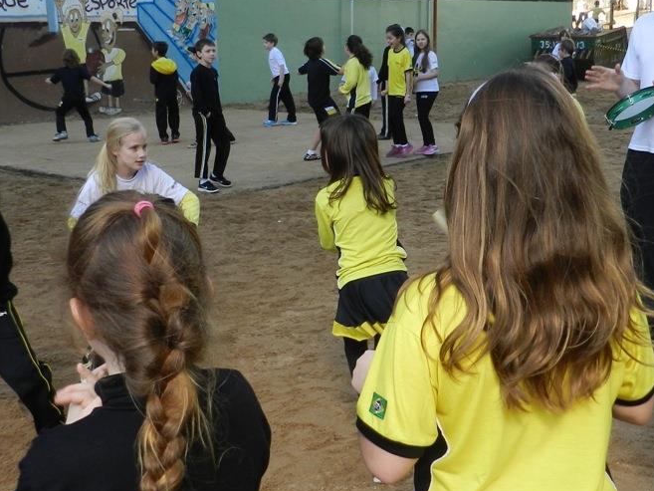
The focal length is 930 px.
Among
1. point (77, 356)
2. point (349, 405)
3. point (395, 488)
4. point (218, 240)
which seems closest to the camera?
point (395, 488)

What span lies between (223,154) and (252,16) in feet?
34.6

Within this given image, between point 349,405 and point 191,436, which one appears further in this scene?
point 349,405

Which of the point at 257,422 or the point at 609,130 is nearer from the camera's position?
the point at 257,422

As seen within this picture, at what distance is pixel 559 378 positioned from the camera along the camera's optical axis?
1.63m

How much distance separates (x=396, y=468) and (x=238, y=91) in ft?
63.6

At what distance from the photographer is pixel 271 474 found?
3.99 meters

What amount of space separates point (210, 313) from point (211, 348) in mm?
66

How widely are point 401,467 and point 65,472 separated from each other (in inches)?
22.7

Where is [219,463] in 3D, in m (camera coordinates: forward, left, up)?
(1.62, 0.19, -0.38)

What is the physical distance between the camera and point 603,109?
59.3 ft

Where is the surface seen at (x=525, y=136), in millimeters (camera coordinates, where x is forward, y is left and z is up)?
(1617, -346, 189)

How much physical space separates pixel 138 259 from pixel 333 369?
372cm

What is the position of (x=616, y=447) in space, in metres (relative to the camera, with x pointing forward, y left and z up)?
(4.16, -1.31, -0.91)

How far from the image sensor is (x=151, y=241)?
1.63 metres

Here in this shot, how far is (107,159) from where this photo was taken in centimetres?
445

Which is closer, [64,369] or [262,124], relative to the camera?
[64,369]

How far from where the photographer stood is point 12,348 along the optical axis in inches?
163

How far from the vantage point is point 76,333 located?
1755mm

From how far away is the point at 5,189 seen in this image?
34.4ft

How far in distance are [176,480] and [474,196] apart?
0.70 metres

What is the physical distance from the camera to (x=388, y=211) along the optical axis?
4.26 m

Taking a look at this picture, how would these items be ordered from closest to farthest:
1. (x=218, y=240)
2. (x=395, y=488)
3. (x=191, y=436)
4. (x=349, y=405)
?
(x=191, y=436) < (x=395, y=488) < (x=349, y=405) < (x=218, y=240)
